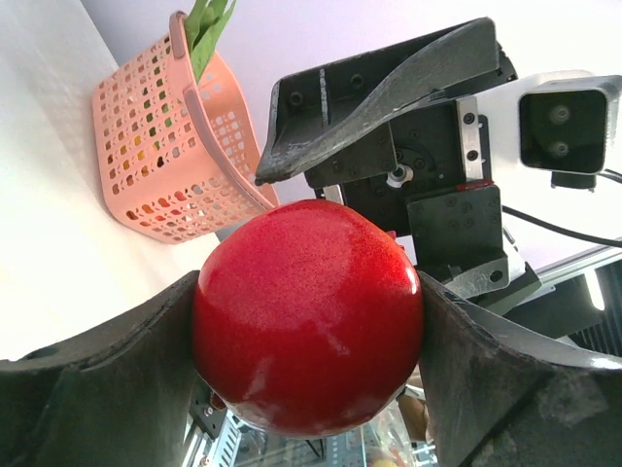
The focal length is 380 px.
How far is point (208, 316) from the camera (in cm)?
10.9
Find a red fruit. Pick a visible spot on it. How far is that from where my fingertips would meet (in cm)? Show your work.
Where the fingertips would meet: at (308, 281), depth ≈ 14.9 cm
Red fruit: at (307, 326), depth ≈ 9.9 cm
Forward = object depth - fingertip depth = 9.9 - 14.9 = -5.0 cm
Right of the fingertips ≈ 0.1 cm
Down from the fingertips ≈ 0.5 cm
Total distance = √(forward² + right² + down²) = √((-5.0)² + 0.1² + 0.5²) = 5.0 cm
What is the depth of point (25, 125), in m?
0.396
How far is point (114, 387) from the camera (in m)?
0.078
